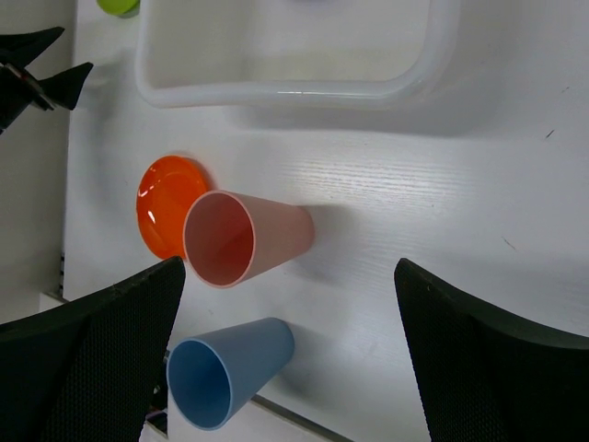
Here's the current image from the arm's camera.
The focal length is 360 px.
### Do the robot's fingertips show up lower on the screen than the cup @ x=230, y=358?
no

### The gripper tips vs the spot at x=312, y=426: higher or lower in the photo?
higher

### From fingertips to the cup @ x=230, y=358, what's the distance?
22.0 cm

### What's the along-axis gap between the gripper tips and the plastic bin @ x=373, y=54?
28.7 cm

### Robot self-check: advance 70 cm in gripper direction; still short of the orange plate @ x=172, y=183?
no

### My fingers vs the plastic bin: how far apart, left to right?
7.6 cm right

